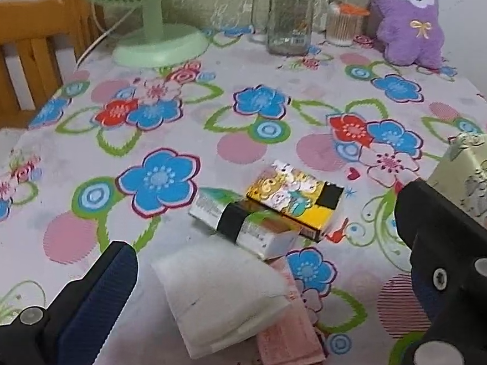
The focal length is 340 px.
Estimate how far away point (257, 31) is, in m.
0.659
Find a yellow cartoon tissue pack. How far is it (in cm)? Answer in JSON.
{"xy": [307, 200], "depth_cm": 28.0}
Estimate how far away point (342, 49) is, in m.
0.613
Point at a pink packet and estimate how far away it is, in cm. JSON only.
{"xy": [288, 344], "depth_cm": 19.7}
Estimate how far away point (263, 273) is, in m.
0.210
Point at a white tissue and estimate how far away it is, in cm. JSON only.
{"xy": [224, 294], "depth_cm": 19.7}
